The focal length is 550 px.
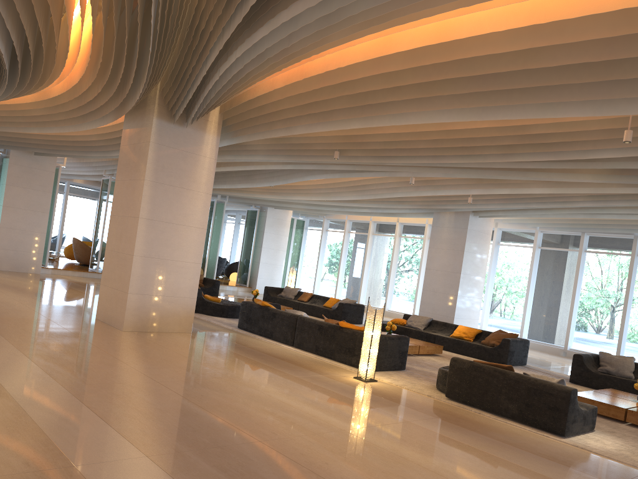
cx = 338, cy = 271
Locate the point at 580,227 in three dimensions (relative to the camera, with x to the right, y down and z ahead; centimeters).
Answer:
(672, -120, 1528)

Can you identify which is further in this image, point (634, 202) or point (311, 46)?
point (634, 202)

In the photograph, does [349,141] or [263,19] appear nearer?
[263,19]

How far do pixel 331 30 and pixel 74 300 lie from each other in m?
9.14

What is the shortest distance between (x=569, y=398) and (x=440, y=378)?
2.00 metres

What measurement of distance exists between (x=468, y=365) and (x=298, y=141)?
17.9 ft

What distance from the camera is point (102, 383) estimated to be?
5.74 metres

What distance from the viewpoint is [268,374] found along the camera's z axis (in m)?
7.39

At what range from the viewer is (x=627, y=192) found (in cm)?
932

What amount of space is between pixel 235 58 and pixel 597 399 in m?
6.60

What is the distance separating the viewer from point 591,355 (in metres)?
10.7

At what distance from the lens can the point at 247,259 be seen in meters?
22.6

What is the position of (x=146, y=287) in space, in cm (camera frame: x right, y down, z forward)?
(-320, 27, 922)

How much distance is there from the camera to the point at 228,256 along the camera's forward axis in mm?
28990

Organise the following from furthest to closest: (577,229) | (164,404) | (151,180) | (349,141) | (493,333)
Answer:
(577,229)
(493,333)
(349,141)
(151,180)
(164,404)

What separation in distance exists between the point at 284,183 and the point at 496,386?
362 inches

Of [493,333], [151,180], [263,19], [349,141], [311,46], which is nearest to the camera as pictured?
[263,19]

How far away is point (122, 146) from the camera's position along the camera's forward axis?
387 inches

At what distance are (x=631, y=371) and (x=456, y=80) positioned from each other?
7015 millimetres

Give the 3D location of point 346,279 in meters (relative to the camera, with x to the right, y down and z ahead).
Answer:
(0.32, 0.34, 22.43)

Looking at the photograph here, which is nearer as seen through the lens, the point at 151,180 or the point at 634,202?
the point at 151,180

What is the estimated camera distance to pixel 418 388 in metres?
7.89

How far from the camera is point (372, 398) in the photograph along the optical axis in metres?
6.91
